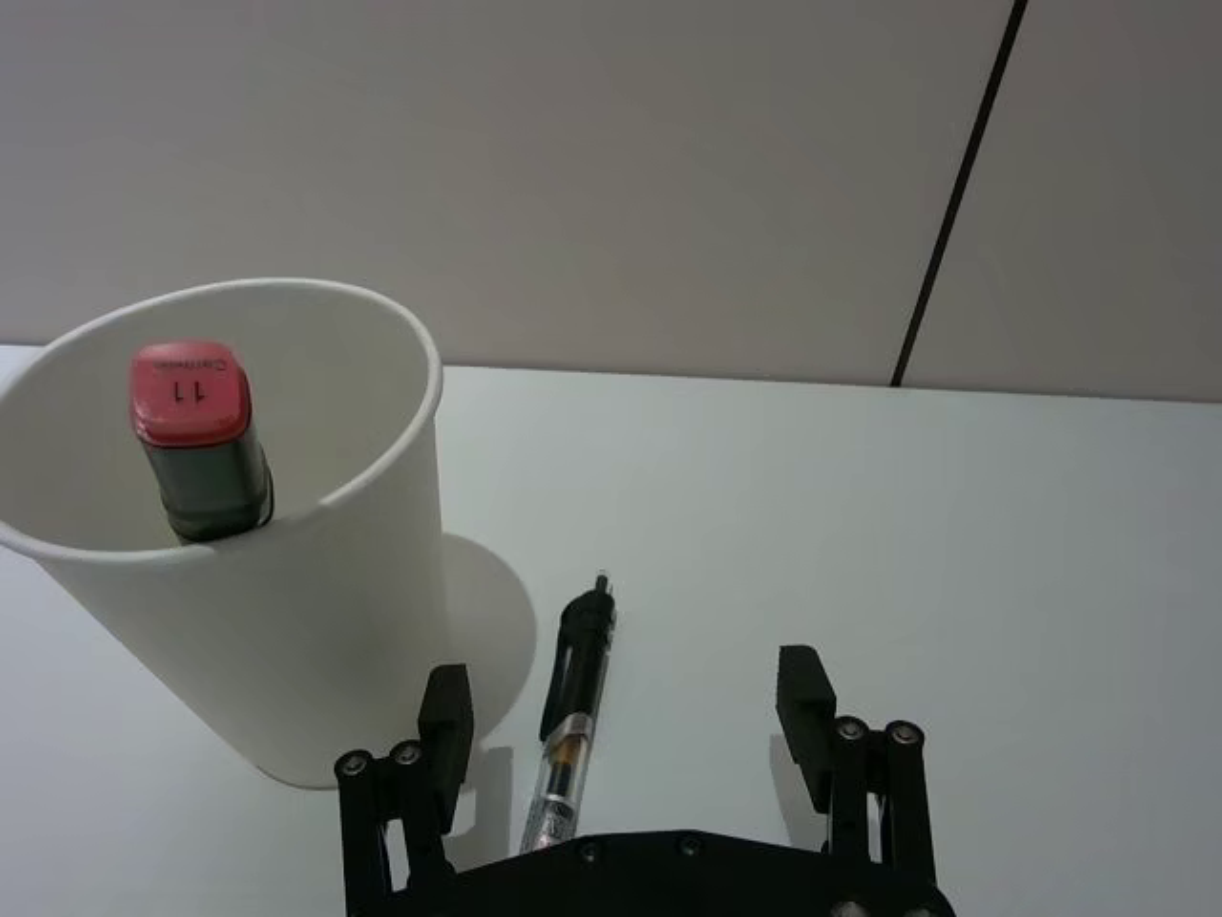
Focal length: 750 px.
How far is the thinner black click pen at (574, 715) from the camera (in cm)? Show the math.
True size ≈ 1.5 cm
Edge pixels: (545, 710), (596, 719)
Size in the image = √((596 - 545)² + (719 - 710)²) = 52 px
Depth = focal length · true size / size in the image = 750 · 1.5 / 52 = 21.6 cm
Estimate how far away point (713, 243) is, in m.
0.30
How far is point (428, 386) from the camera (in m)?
0.15
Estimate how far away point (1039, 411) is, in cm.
31.6
